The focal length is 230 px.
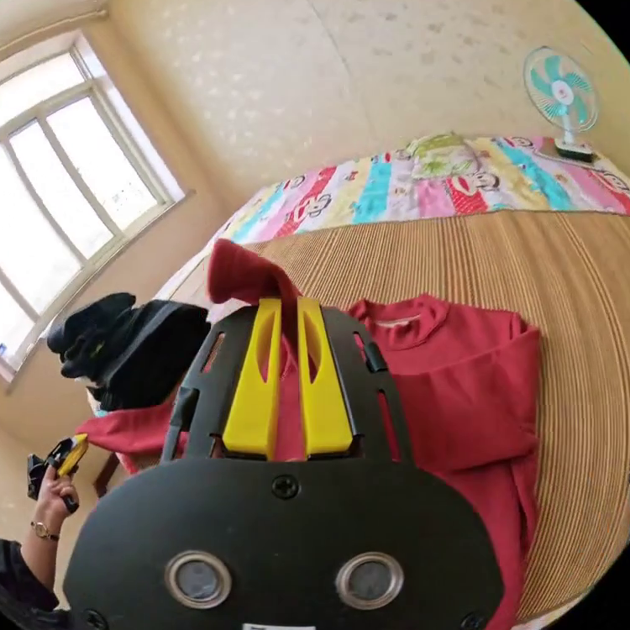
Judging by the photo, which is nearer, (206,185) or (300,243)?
(300,243)

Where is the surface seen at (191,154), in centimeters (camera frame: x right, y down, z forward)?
(-89.1, -120.0, 135.0)

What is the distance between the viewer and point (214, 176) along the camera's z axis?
57.69 inches

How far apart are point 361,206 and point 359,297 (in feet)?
1.422

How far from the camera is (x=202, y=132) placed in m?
1.197

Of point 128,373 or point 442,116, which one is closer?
point 128,373

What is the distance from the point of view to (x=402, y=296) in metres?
0.438

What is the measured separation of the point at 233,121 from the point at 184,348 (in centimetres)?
143.0

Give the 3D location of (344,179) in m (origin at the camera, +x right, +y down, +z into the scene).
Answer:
(0.152, -0.624, 0.986)

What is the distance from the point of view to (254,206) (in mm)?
1250

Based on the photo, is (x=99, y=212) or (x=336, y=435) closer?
(x=336, y=435)

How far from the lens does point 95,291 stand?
99.1cm

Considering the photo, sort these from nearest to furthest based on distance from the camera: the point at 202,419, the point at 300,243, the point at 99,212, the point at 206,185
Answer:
the point at 202,419 < the point at 300,243 < the point at 99,212 < the point at 206,185

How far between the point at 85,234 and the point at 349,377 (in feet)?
5.782

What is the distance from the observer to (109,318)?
1.883ft

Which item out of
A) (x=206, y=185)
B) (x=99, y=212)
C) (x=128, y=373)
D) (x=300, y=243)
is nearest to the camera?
(x=128, y=373)

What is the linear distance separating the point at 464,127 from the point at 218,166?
155.9 cm

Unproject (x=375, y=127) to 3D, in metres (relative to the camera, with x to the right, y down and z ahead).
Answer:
(0.336, -0.940, 0.955)

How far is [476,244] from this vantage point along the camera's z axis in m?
0.441

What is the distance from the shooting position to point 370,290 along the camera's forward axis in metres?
0.479

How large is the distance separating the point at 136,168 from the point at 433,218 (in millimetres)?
1897

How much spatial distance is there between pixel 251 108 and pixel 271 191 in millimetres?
543

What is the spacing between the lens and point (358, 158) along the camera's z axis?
1115mm
